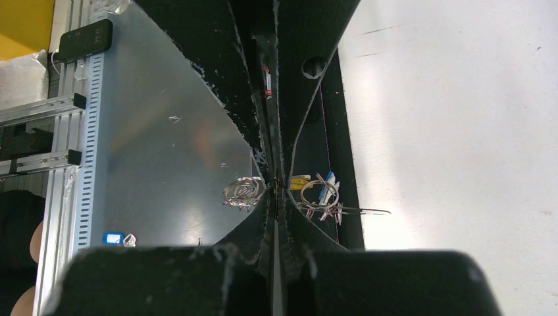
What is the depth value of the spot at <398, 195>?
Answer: 0.407 m.
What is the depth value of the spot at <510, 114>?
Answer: 0.388 m.
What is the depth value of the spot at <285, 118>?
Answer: 0.109 m.
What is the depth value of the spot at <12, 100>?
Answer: 1.870 m.
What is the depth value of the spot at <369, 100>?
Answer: 0.446 m.
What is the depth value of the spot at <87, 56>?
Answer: 0.643 m.
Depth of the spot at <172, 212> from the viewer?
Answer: 0.501 m.
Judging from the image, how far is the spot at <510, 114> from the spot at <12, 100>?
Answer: 2.583 m.
